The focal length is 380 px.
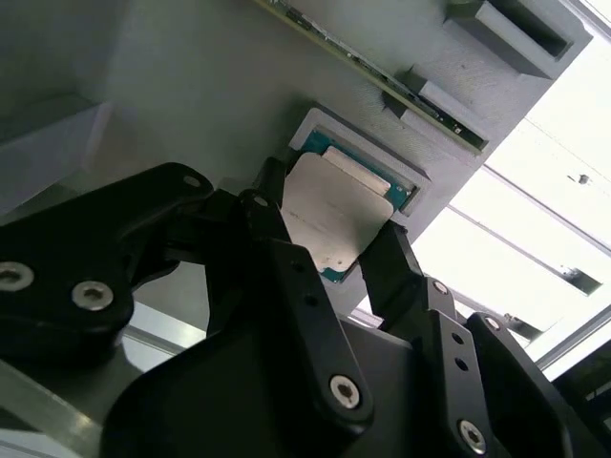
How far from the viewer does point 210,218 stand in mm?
109

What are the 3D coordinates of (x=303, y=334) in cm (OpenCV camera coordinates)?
(0.0, 1.9, 6.8)

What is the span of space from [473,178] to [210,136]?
116mm

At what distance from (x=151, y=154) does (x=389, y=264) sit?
0.11m

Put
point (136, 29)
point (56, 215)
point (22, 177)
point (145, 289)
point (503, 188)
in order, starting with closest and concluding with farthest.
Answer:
point (56, 215) → point (22, 177) → point (136, 29) → point (503, 188) → point (145, 289)

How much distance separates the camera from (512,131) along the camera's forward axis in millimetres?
150

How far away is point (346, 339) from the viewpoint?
0.07 meters

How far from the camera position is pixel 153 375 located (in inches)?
2.37

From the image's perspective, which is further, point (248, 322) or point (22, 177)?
point (22, 177)

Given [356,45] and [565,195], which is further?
[565,195]

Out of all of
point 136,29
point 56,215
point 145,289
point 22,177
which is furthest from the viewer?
point 145,289

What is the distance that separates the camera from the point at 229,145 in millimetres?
155

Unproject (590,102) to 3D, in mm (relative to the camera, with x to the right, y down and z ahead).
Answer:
(117, -51, 152)

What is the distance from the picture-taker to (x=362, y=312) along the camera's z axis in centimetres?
20.2

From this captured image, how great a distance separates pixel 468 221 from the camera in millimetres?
178

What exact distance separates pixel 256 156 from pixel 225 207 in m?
0.05

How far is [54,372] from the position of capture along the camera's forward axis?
0.06 metres

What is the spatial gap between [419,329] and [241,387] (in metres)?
0.06

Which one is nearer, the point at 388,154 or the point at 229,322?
the point at 229,322

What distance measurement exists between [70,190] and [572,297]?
0.835 feet

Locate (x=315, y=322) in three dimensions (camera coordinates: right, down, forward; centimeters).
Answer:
(0.2, 1.9, 7.3)

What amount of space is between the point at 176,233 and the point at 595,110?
0.559 ft

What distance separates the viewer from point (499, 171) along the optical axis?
0.546ft
